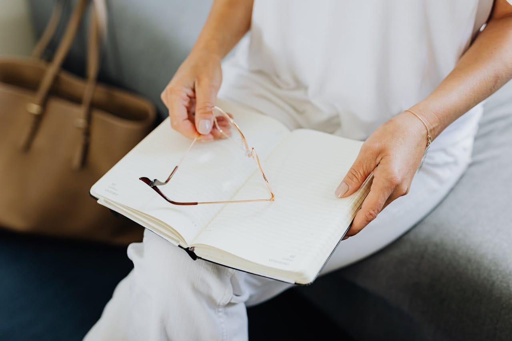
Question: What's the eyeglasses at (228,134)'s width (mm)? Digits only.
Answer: 124

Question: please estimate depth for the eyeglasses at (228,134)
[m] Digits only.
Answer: 0.830

